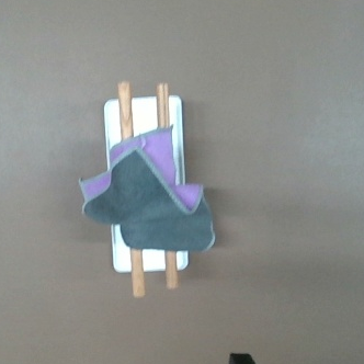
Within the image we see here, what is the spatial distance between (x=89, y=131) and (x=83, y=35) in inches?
5.18

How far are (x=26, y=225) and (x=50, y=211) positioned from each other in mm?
42

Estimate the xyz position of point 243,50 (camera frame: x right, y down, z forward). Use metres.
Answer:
(0.082, -0.177, 0.607)

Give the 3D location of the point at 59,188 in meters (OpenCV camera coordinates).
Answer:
(-0.175, 0.009, 0.595)

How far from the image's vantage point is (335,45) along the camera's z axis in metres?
0.616

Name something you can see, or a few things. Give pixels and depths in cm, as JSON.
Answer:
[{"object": "towel", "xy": [150, 206], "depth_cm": 46.0}]

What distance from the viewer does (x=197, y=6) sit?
1.970 ft

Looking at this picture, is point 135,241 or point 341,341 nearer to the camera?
point 135,241

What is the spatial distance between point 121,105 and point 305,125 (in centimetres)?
27.9

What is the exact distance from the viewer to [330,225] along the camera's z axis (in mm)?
625

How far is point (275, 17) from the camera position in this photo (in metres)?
0.609

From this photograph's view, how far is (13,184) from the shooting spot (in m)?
0.590

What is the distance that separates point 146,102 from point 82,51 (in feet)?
0.370

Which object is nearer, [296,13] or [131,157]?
[131,157]

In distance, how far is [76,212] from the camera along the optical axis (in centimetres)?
59.8

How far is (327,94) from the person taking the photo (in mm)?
618

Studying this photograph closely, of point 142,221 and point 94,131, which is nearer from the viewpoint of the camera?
point 142,221

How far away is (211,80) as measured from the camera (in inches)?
23.83
